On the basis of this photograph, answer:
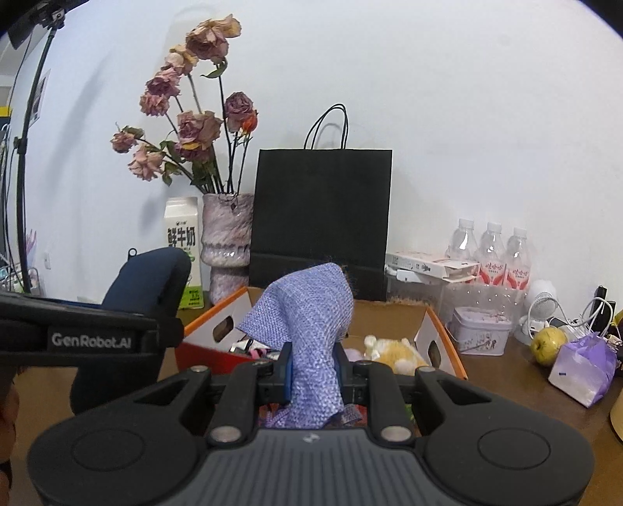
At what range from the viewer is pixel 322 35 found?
0.50 m

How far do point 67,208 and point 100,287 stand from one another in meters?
0.43

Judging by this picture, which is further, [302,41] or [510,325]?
[302,41]

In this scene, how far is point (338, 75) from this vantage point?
52.1 cm

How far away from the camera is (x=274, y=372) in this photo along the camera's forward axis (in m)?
0.10

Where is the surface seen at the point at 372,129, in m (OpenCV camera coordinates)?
(0.126, -0.318, 0.535)

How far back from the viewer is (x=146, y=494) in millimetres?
34

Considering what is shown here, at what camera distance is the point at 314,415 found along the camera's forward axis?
0.09 metres

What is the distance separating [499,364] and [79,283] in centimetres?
147.3

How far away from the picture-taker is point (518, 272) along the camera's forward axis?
1.526 feet

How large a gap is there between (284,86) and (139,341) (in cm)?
66.3

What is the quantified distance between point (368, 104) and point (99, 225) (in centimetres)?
98.0

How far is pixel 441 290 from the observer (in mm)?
467

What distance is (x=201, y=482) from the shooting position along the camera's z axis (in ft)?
0.13

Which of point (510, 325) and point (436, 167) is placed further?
point (436, 167)

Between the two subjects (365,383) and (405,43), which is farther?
(405,43)

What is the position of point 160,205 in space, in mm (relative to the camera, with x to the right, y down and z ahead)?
(-440, -221, 738)
